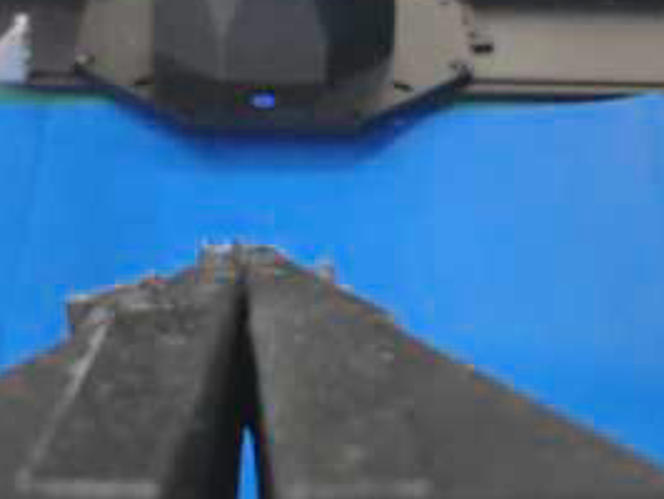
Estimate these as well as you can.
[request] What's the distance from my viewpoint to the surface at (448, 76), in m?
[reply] 0.798
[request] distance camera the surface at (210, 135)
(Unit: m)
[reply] 0.774
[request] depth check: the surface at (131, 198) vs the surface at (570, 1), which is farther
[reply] surface at (570, 1)
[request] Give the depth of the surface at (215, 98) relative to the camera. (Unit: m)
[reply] 0.765
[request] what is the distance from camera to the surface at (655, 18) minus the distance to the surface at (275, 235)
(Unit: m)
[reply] 0.205
